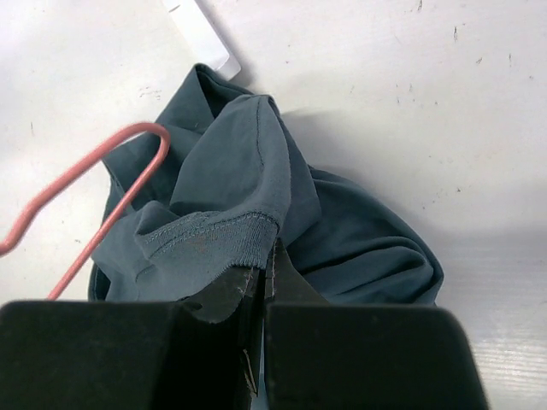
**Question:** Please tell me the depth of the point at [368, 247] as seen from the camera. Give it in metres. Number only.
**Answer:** 0.214

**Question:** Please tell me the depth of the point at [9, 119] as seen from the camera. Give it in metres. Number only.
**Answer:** 0.413

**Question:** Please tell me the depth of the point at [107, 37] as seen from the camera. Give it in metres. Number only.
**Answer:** 0.368

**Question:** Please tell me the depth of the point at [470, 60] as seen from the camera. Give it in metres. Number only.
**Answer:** 0.257

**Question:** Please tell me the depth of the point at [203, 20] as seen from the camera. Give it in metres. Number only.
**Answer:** 0.309

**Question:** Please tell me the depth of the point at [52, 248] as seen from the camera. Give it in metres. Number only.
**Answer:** 0.384

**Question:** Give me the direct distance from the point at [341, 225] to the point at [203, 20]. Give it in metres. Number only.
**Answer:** 0.232

